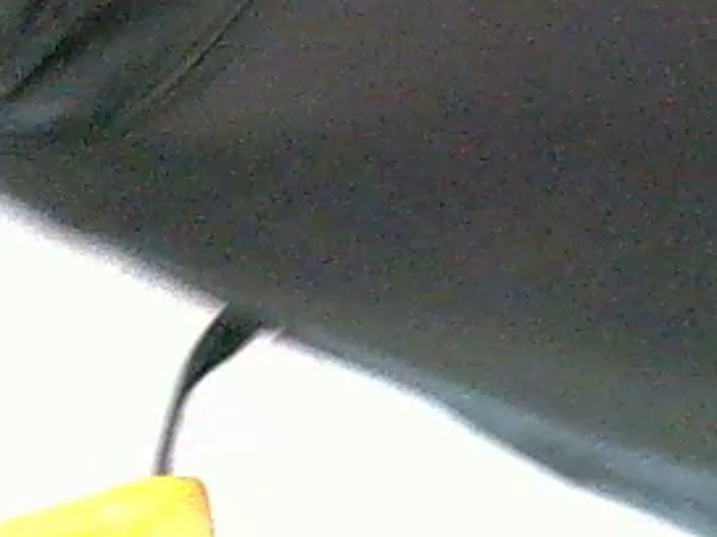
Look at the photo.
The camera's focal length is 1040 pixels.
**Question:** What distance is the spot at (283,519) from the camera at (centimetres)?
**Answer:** approx. 35 cm

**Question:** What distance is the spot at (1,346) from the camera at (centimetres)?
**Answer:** approx. 43 cm

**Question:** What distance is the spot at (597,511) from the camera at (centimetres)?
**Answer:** approx. 28 cm

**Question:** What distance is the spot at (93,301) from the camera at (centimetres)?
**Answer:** approx. 40 cm

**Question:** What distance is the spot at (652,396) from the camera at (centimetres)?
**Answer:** approx. 19 cm

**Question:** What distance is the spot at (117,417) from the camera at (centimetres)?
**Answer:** approx. 39 cm

